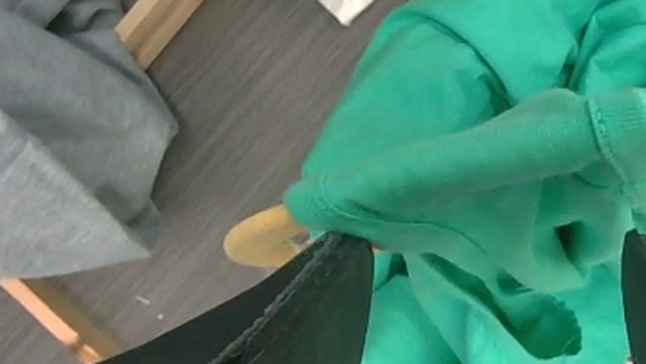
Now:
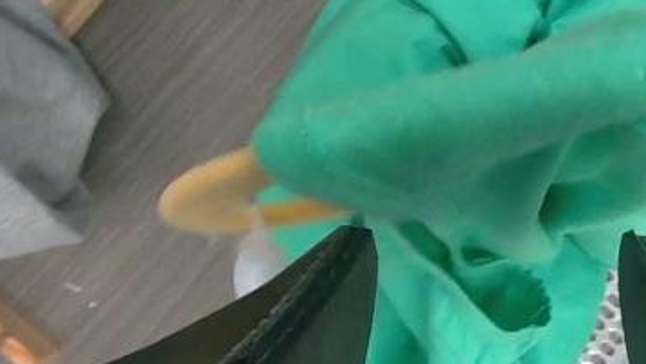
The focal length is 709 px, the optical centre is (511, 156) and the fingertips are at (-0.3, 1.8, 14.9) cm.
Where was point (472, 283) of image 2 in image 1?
[510, 312]
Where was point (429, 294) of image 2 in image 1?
[467, 322]
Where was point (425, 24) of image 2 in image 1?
[465, 54]
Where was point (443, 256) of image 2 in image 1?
[478, 287]
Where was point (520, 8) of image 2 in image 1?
[556, 37]
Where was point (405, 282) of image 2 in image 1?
[445, 310]
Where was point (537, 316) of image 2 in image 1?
[568, 345]
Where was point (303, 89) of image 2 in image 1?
[351, 116]
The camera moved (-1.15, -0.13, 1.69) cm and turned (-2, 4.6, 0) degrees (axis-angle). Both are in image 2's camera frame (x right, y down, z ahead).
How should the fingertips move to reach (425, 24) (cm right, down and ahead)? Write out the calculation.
In image 1: (465, 54)
Lens distortion: small
Without the rotation = (465, 54) rotated by (2, -4.6, 0) degrees = (407, 28)
Disparity in x = 407 - 425 = -18 px
Pixels from centre = 407 - 511 = -104 px
Depth = (focal length * move right - pixels from centre * move ahead) / disparity = (709 * (-1.15) - (-104) * 1.69) / (-18) = (-815.35 - (-175.76)) / (-18) = -639.59 / (-18) = 35.5 cm
Right of the camera = (x - centre x) * depth / focal length = (425 - 511) * 35.5 / 709 = -4.3 cm
Down from the camera = (y - centre y) * depth / focal length = (24 - 156) * 35.5 / 709 = -6.6 cm
From the fingertips = (right, down, depth) - fingertips = (-4.3, -6.6, 35.5) - (-0.3, 1.8, 14.9) = (-4.0, -8.4, 20.6) cm
Between the fingers? no
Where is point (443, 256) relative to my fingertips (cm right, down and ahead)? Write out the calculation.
In image 1: (478, 287)
Lens distortion: small
Without the rotation = (478, 287) rotated by (2, -4.6, 0) degrees = (421, 262)
Disparity in x = 421 - 443 = -22 px
Pixels from centre = 421 - 511 = -90 px
Depth = (focal length * move right - pixels from centre * move ahead) / disparity = (709 * (-1.15) - (-90) * 1.69) / (-22) = (-815.35 - (-152.1)) / (-22) = -663.25 / (-22) = 30.1 cm
Right of the camera = (x - centre x) * depth / focal length = (443 - 511) * 30.1 / 709 = -2.9 cm
Down from the camera = (y - centre y) * depth / focal length = (256 - 156) * 30.1 / 709 = 4.2 cm
From the fingertips = (right, down, depth) - fingertips = (-2.9, 4.2, 30.1) - (-0.3, 1.8, 14.9) = (-2.6, 2.4, 15.2) cm
Between the fingers? no
